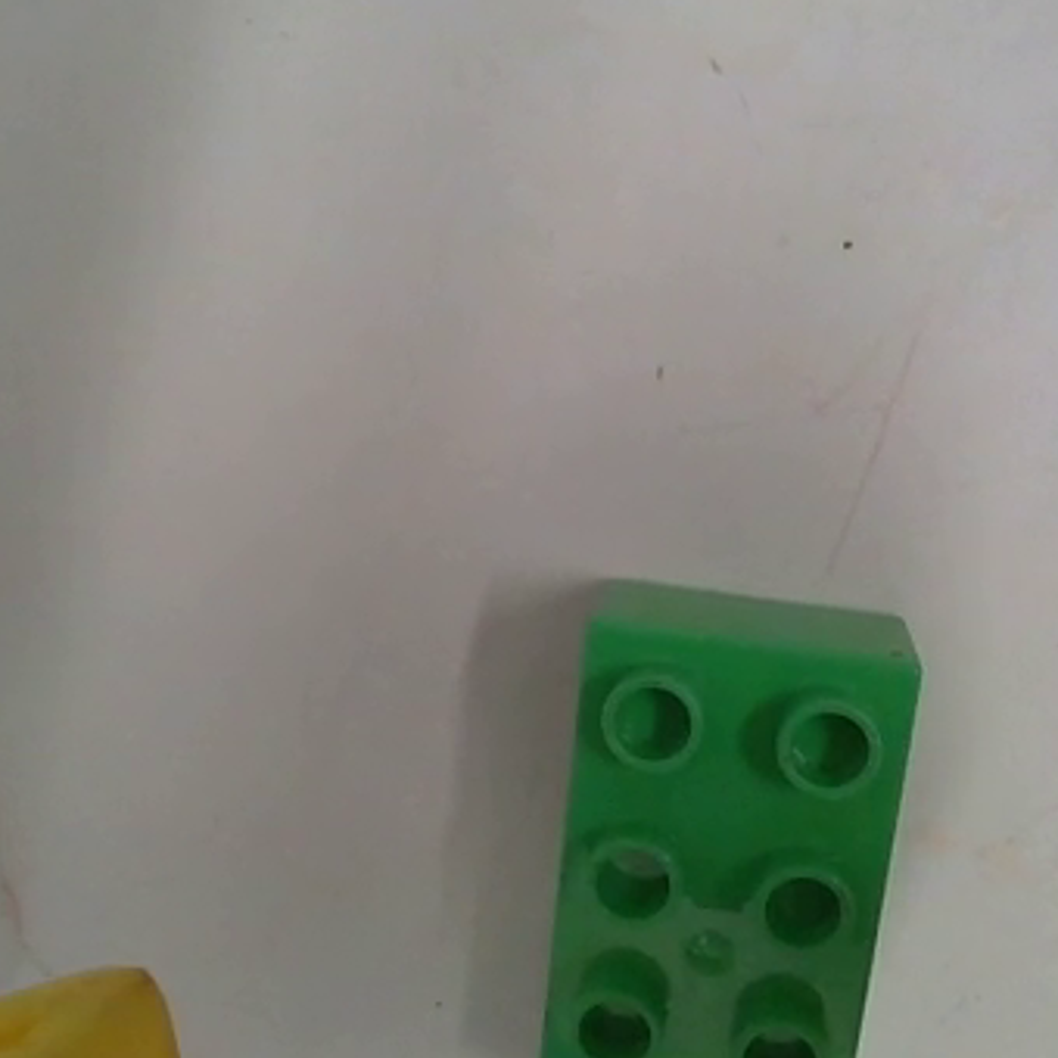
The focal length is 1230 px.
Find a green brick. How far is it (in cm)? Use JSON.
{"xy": [745, 726], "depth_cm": 11.4}
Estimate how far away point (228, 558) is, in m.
0.139
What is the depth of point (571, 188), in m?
0.126
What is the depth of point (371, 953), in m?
0.147
